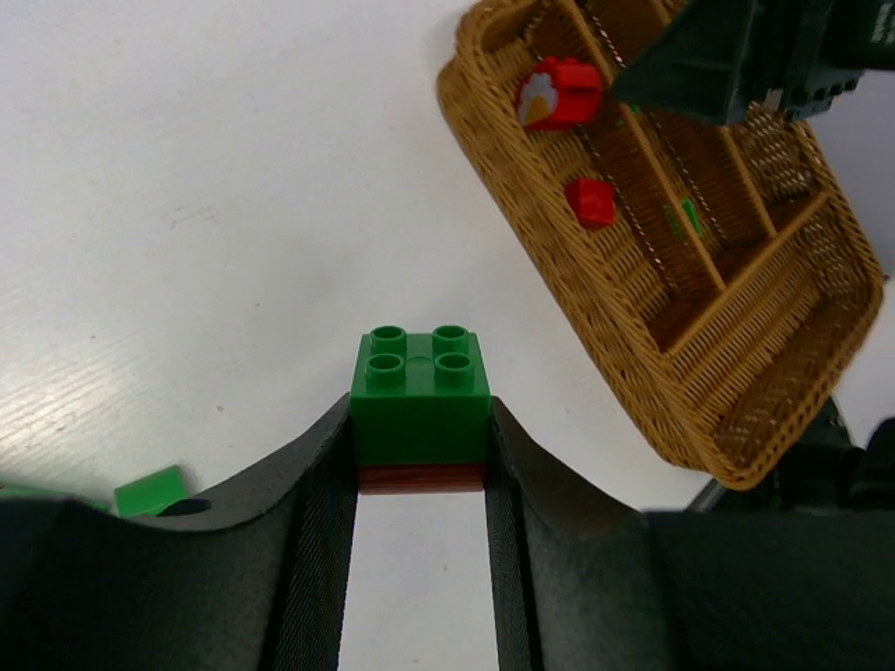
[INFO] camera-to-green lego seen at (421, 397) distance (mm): 119
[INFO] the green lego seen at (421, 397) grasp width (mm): 30
